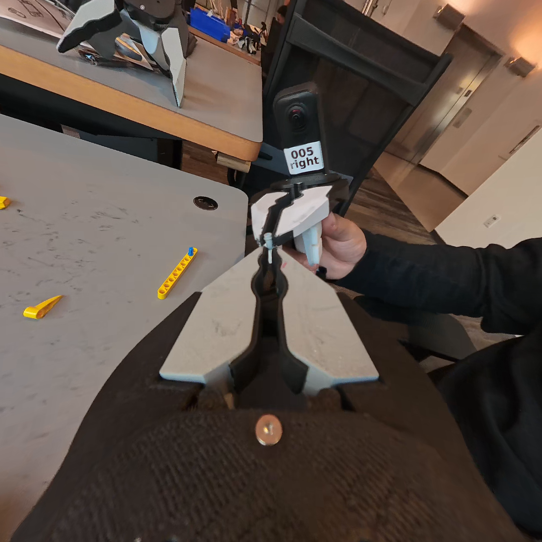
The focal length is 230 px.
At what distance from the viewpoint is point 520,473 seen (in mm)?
160

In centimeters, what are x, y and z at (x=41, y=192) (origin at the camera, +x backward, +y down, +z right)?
(-24.4, -8.4, -24.6)

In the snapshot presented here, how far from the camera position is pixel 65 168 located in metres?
0.28

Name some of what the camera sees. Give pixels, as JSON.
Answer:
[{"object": "small pale pin", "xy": [268, 243]}]

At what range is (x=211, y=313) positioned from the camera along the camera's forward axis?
85 millimetres

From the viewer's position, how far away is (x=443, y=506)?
0.131ft

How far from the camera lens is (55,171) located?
0.895ft

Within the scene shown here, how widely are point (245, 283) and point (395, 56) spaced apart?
2.741 ft

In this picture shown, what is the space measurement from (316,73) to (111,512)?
87.5 centimetres

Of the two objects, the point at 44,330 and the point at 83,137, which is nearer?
the point at 44,330

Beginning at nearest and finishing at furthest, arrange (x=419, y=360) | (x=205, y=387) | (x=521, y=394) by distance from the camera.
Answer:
(x=205, y=387) < (x=521, y=394) < (x=419, y=360)

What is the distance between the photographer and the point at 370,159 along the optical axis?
841mm

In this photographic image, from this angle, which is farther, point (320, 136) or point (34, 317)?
point (320, 136)

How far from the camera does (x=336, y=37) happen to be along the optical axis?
22.80 inches

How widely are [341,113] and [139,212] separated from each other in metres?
0.74

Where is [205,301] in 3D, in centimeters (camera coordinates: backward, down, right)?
(-9.0, 1.2, -2.6)

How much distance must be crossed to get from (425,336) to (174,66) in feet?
1.79

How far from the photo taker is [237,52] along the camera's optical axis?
5.985 ft
